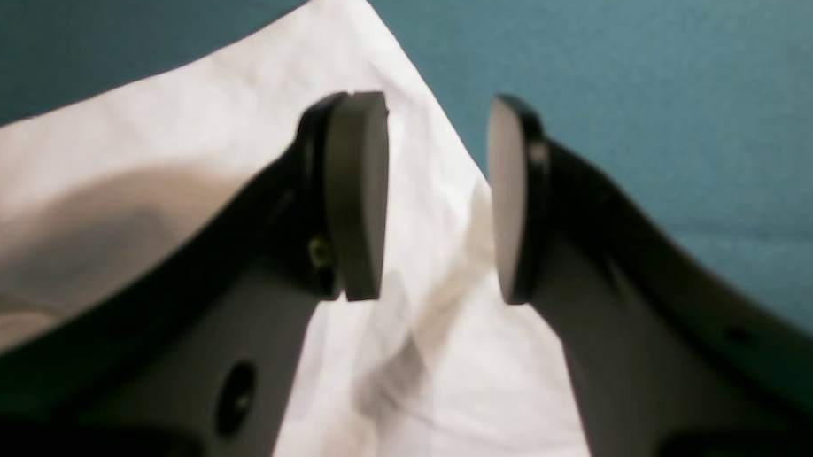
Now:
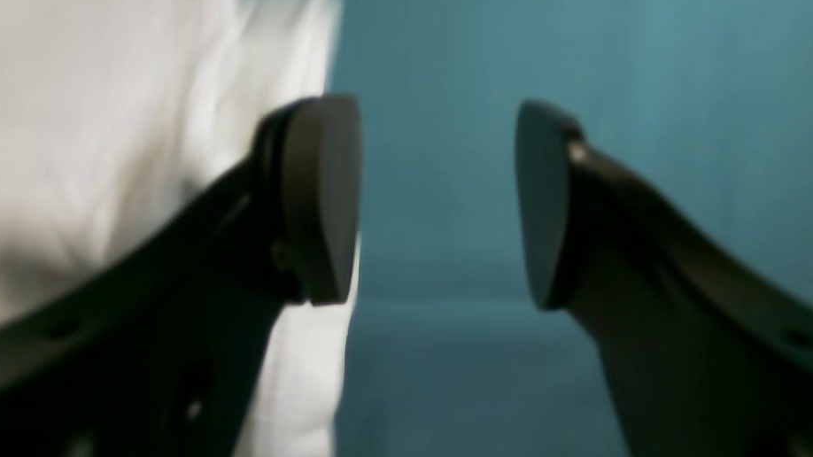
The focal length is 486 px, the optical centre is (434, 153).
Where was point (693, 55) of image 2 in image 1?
out of view
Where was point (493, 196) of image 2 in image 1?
out of view
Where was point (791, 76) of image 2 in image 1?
out of view
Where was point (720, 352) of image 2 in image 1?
on the gripper
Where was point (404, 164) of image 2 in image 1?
out of view
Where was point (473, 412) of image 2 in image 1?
out of view
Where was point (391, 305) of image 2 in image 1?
out of view
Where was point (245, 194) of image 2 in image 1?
on the gripper
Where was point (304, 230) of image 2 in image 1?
on the gripper
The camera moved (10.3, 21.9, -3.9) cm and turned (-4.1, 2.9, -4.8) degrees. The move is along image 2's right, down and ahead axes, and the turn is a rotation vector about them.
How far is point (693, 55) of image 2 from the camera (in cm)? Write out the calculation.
Match in image 1: out of view, so can't triangulate
Depth ≈ 27.5 cm
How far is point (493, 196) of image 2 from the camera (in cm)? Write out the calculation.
Match in image 1: out of view, so can't triangulate
Depth ≈ 24.0 cm
